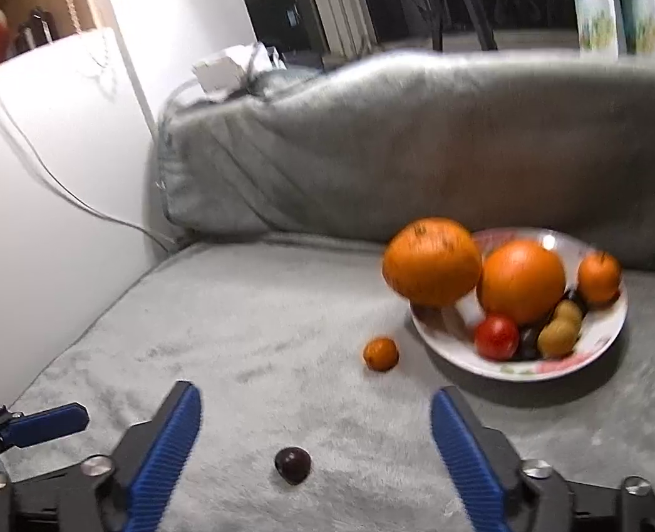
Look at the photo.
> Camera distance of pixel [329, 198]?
The distance between the lens and pixel [329, 198] is 42.6 cm.
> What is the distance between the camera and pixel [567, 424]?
Relative to the camera, pixel [567, 424] sits at a depth of 19.7 cm.
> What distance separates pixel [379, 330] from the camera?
From the lens, pixel [379, 330] is about 32.6 cm away.
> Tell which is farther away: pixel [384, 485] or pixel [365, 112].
Between pixel [384, 485] and pixel [365, 112], the greater distance from the camera belongs to pixel [365, 112].
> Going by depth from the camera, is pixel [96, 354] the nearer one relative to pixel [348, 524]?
no
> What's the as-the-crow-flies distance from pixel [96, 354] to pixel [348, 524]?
Measured in 3D, the distance from pixel [96, 354] to pixel [348, 524] is 36.6 cm.
